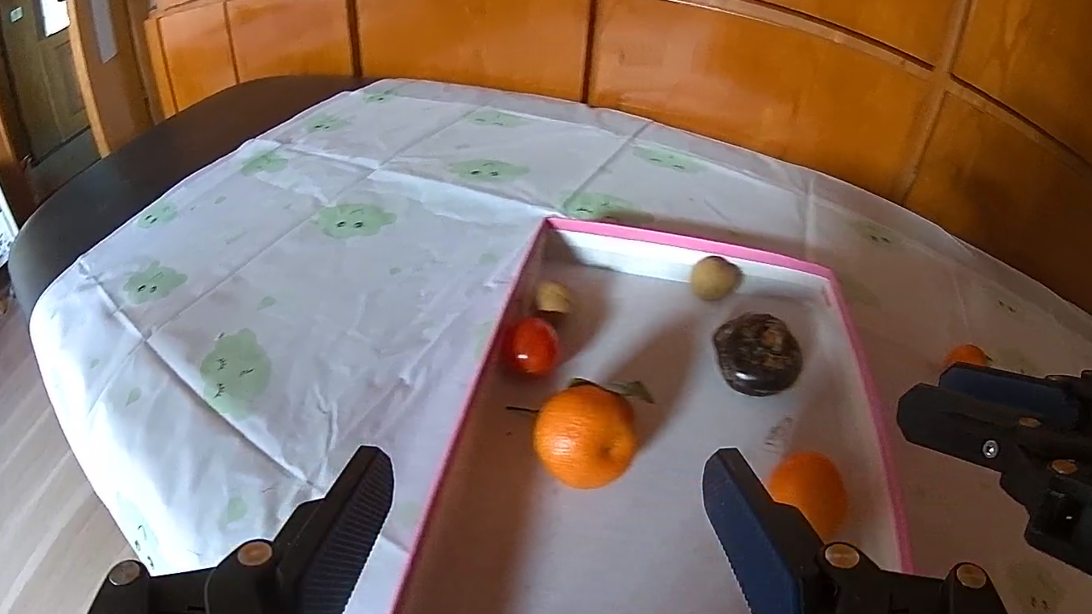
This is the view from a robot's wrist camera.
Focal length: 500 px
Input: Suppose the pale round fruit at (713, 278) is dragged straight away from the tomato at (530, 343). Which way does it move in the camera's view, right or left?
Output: right
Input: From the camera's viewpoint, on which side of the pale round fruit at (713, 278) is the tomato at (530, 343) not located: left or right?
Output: right
